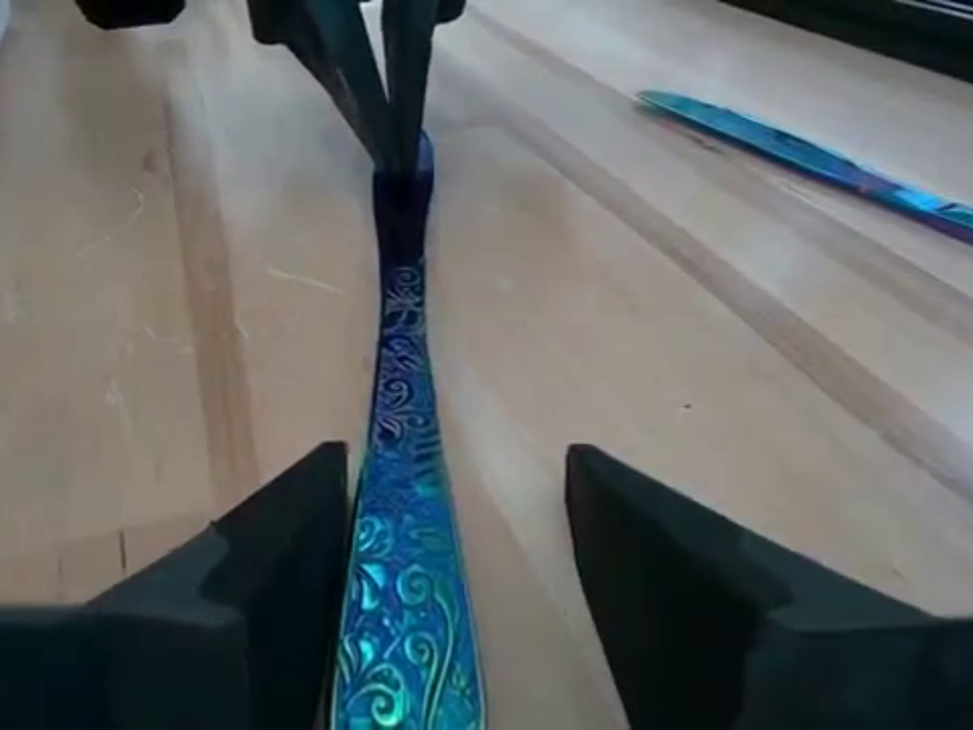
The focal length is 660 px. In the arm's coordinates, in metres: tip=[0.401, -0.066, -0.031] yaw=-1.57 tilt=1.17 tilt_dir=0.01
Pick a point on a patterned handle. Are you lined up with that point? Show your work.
Patterned handle: pixel (406, 509)
Going straight down, the gripper lands at: (459, 481)
Gap right in the image ≈ -0.009 m
Gap up in the image ≈ -0.013 m
Image right, in the arm's axes = (cos(yaw), sin(yaw)) = (cos(-1.57), sin(-1.57)) = (0.001, -1.000)
Image up, in the arm's axes = (-sin(yaw), cos(yaw)) = (1.000, 0.001)
Move = gap right * image right + gap up * image up = -0.009 * (0.001, -1.000) + (-0.013) * (1.000, 0.001) = (-0.013, 0.009) m
New position = tip + move = (0.401, -0.066) + (-0.013, 0.009) = (0.388, -0.057) m
Length of the move = sqrt((-0.013)^2 + 0.009^2) = 0.016 m
Lined up (within 0.02 m)? 0.016 < 0.02, so yes
